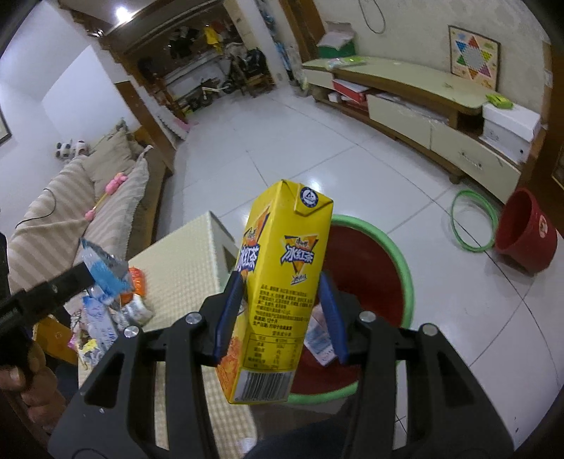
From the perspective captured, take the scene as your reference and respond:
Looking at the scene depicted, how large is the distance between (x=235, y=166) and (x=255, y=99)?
1.695 meters

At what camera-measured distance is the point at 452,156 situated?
70.0 cm

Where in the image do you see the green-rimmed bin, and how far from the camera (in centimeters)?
[398,254], 22.1 centimeters

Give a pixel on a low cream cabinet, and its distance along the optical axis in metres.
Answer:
[415,102], 0.785 metres

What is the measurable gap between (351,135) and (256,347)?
1404 millimetres

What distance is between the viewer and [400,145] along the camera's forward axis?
3.428 feet

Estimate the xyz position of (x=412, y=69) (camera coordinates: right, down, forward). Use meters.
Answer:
(0.731, -0.853, 0.814)

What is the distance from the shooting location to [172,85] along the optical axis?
3.404 meters

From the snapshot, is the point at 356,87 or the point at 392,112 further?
the point at 356,87

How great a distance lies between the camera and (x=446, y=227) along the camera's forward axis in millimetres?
669

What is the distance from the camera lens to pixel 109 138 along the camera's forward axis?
133.6 centimetres

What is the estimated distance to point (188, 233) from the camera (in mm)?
443

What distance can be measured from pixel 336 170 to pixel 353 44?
1.179 m

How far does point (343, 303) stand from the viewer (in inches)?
3.53

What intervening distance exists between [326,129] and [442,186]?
902mm

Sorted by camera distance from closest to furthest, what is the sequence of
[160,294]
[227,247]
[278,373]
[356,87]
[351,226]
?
[278,373], [351,226], [160,294], [227,247], [356,87]

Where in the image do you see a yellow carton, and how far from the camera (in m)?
(282, 282), 0.111 m

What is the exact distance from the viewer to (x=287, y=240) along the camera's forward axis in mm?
116

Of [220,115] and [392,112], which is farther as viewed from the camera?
[220,115]

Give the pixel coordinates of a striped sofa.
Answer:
[60, 205]

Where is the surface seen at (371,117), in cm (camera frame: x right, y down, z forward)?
(55.2, -64.2, 112.7)
